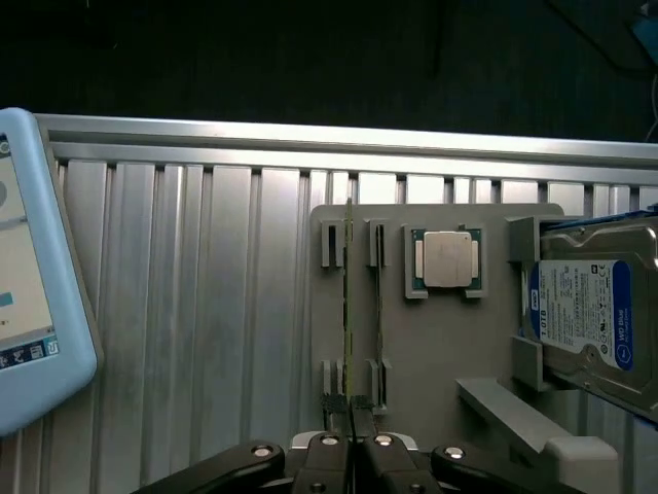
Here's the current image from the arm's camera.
### If I drew a straight line from the square processor chip at x=446, y=256 to the hard drive at x=591, y=313, how long would it be (inches)? Roughly is fine.
4 inches

### If I drew a straight line from the grey tray at x=431, y=350 to point x=21, y=80, how long would it be (inches)? Roughly is fine.
55 inches

### If I drew a straight line from point x=321, y=292 to point x=15, y=40, how long would it be (inches)? Roughly is fine.
55 inches

### If I drew a straight line from point x=21, y=417 to point x=387, y=86, how long would it be (inches)? Roughly is fine.
46 inches

### If I drew a straight line from point x=368, y=452 to point x=97, y=383, how long would it be (inches)? Roughly is fine.
12 inches

### Give the depth of the grey tray at x=431, y=350 relative to the camera. (Unit: inches) Roughly is fine.
13 inches

